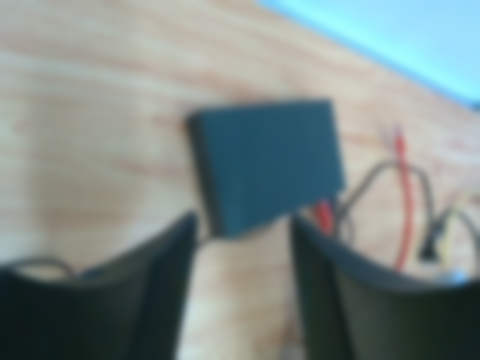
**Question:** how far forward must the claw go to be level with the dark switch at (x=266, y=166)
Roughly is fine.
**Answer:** 9cm

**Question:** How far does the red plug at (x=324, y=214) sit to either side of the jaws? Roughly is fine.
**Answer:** 8cm to the right

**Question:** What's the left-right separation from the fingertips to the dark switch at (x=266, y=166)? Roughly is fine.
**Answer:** 2cm to the right

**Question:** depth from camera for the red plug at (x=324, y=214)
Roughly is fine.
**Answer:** 31cm

